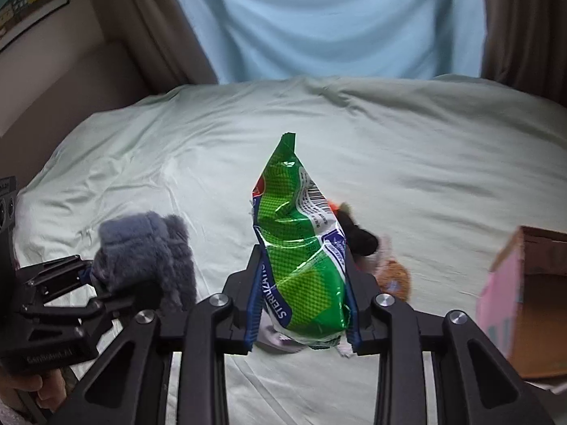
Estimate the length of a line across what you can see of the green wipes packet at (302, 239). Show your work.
Real span ≈ 3.7 cm
Edge pixels: (261, 245), (343, 234)
Span in pixels = √((343 − 261)² + (245 − 234)²) = 83 px
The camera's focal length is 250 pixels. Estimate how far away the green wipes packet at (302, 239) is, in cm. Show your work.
Depth = focal length × real span ÷ span in pixels = 250 × 3.7 ÷ 83 = 11.1 cm
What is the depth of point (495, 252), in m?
0.270
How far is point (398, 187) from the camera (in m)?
0.397
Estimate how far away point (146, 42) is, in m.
0.819
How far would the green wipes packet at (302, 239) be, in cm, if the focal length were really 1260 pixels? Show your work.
Depth = focal length × real span ÷ span in pixels = 1260 × 3.7 ÷ 83 = 56.2 cm
